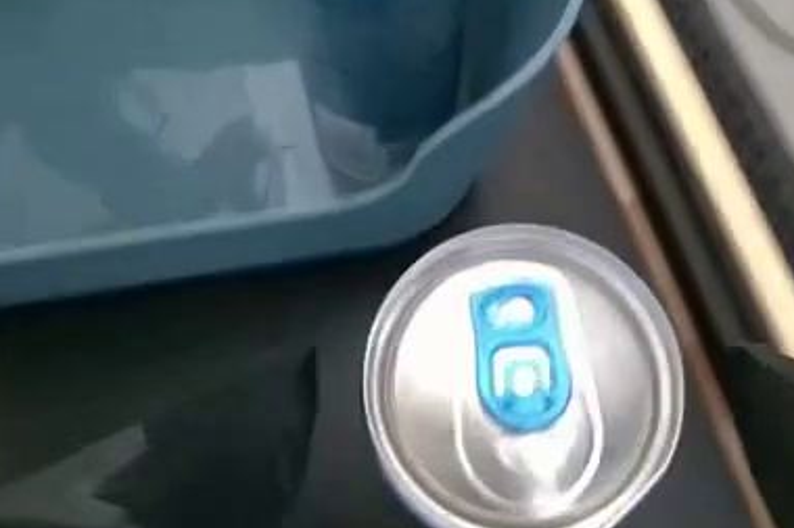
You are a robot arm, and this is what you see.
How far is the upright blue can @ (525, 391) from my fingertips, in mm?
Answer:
4 mm
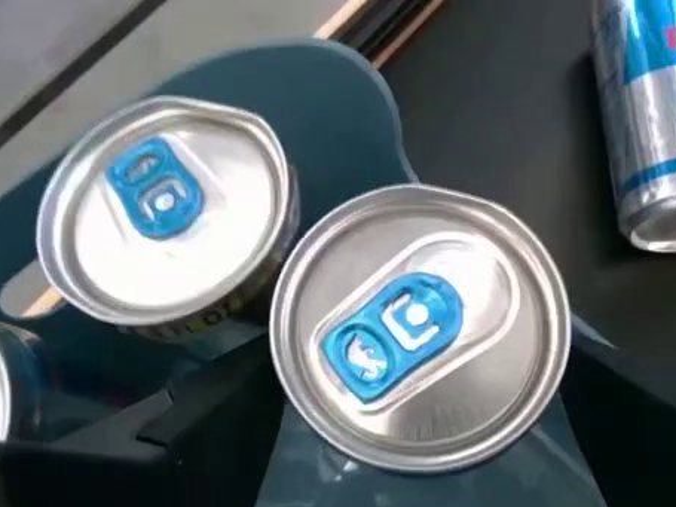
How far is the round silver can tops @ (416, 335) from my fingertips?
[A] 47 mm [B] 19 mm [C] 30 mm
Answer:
[C]
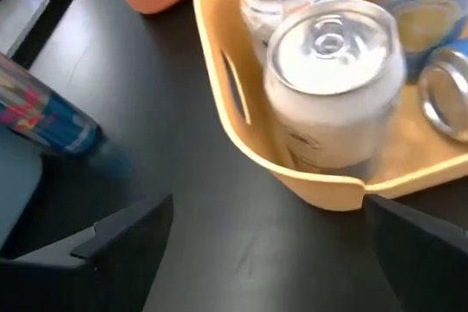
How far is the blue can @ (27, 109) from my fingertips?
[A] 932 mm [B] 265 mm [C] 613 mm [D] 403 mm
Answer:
[B]
